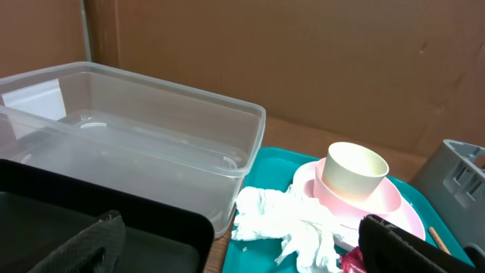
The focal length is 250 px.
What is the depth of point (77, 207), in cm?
27.5
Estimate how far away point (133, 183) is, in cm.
29.6
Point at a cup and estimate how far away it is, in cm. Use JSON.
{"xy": [352, 171], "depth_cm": 29.0}
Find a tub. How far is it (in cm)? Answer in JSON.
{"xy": [137, 129], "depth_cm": 44.7}
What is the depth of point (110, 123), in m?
0.45
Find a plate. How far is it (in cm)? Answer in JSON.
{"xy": [410, 218], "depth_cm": 35.6}
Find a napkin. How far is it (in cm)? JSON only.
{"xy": [288, 223], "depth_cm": 26.9}
